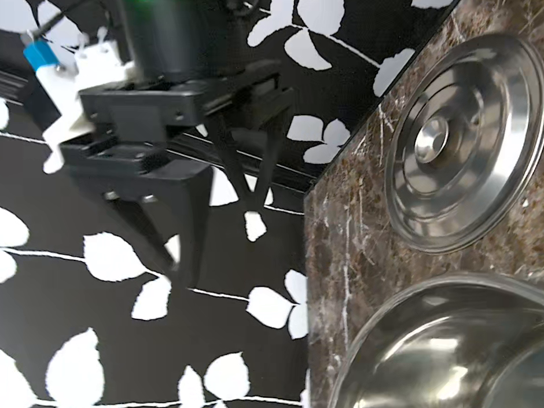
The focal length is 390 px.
1. What is the depth value of pixel (510, 102)? Answer in m.
0.395
2. What is the depth value of pixel (132, 377)? Answer in m.
0.625
3. What is the depth value of pixel (412, 256)? Answer in m.
0.498
4. What is the depth value of pixel (323, 2)? Answer in m.
0.644
5. What is the depth value of pixel (412, 264)? Answer in m.
0.495
6. What is the depth value of pixel (40, 280)? Answer in m.
0.655
7. Find the depth of pixel (295, 398). Answer in m.
0.693
8. how far pixel (40, 280) from pixel (323, 2)
Answer in m.
0.603
